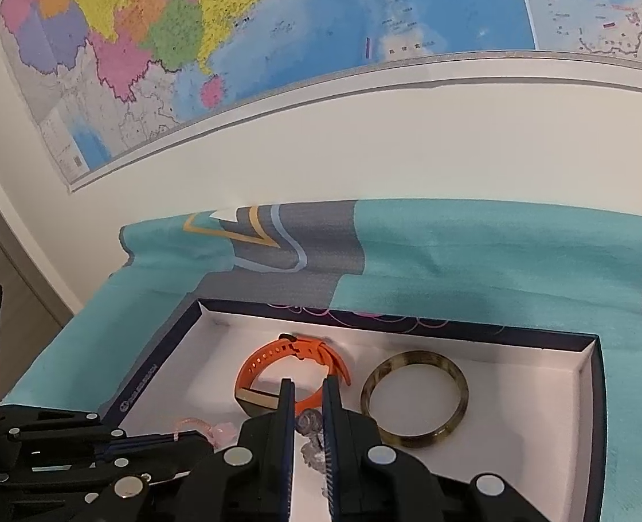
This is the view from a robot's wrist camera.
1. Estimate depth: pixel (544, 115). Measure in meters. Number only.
0.188
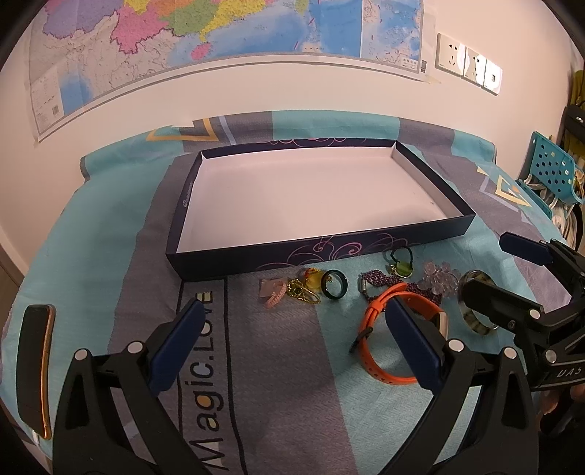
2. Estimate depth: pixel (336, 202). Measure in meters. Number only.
0.236
